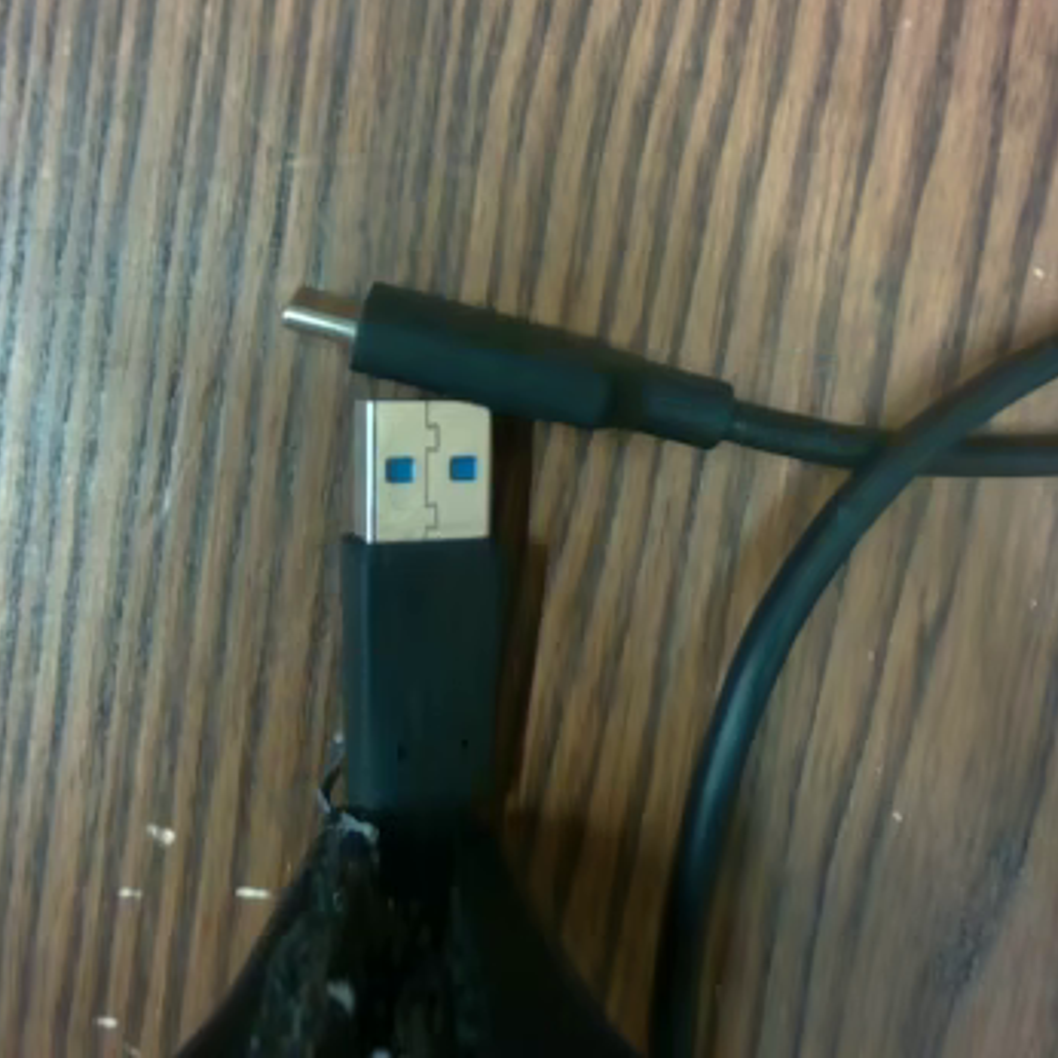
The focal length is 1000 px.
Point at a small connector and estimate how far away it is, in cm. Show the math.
Position in the image: (423, 460)
Edge pixels: (423, 402), (423, 539)
Apparent size = 539 − 402 = 137 px
Physical size ≈ 1.3 cm
Distance = focal length × physical size ÷ apparent size = 1000 × 1.3 ÷ 137 = 9.5 cm
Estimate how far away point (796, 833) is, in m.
0.10
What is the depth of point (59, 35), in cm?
9.4
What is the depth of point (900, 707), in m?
0.10
